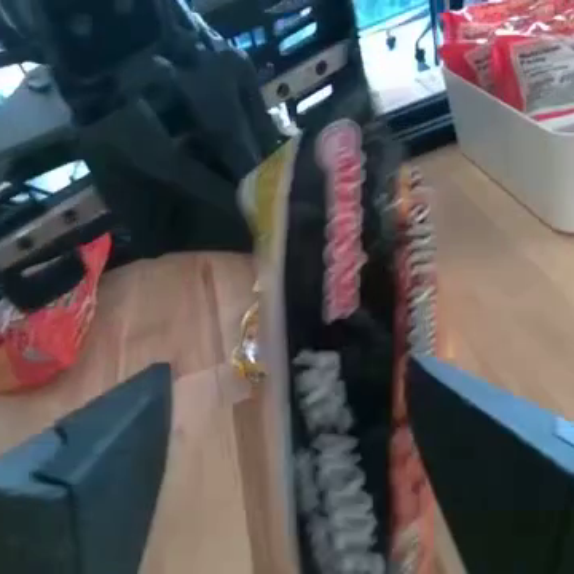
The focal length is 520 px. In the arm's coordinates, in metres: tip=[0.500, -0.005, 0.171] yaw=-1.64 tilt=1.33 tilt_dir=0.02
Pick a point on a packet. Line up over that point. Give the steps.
Packet: at (351, 319)
Spot straight below the gripper: (323, 451)
Gap right in the picture: about 0.015 m
Gap up in the picture: about 0.020 m
Picture right, in the arm's axes = (cos(yaw), sin(yaw)) = (cos(-1.64), sin(-1.64)) = (-0.069, -0.998)
Picture up, in the arm's axes = (-sin(yaw), cos(yaw)) = (0.998, -0.069)
Move = gap right * picture right + gap up * picture up = 0.015 * (-0.069, -0.998) + 0.020 * (0.998, -0.069) = (0.019, -0.016) m
Goal = tip + move = (0.500, -0.005) + (0.019, -0.016) = (0.519, -0.021) m
Length of the move = sqrt(0.019^2 + (-0.016)^2) = 0.025 m
Already lined up (within 0.02 m)? 0.025 >= 0.02, so no
